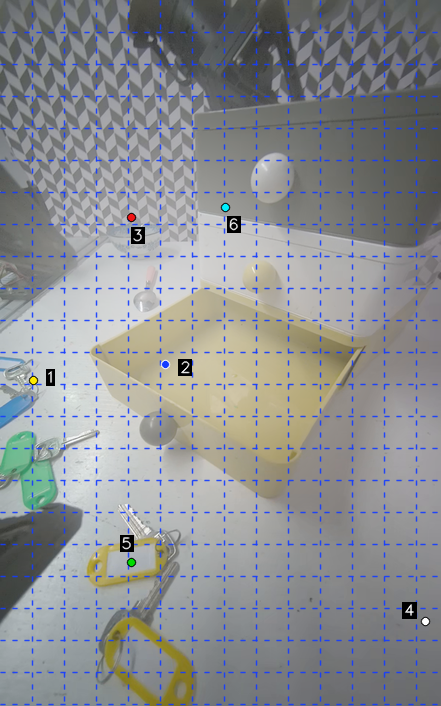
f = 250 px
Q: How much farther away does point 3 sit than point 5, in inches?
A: Around 21.1 inches.
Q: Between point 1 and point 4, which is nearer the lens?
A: Point 4.
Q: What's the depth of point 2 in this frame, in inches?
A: Around 11.3 inches.
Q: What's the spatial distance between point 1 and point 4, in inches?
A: Around 14.2 inches.
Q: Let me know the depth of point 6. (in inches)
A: Around 9.2 inches.
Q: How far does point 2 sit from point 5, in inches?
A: Around 7.0 inches.
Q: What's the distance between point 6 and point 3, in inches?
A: Around 22.6 inches.
